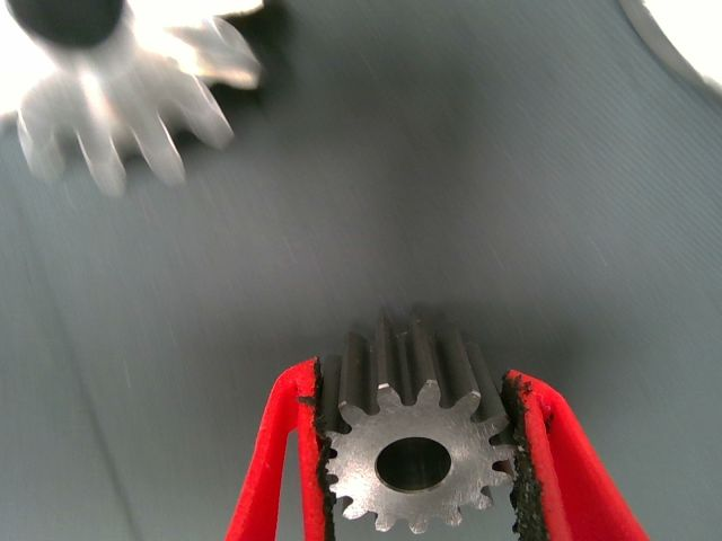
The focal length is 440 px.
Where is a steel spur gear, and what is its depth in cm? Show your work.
Pixel: (414, 397)
Opposite edges: (325, 431), (506, 416)
Span in the image = sqrt((506 - 325)^2 + (431 - 416)^2) = 182 px
Real span ≈ 3.3 cm
Depth = focal length * real span / span in the image = 440 * 3.3 / 182 = 8.0 cm
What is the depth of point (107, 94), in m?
0.075
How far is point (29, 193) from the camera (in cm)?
9.9
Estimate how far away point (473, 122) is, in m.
0.095
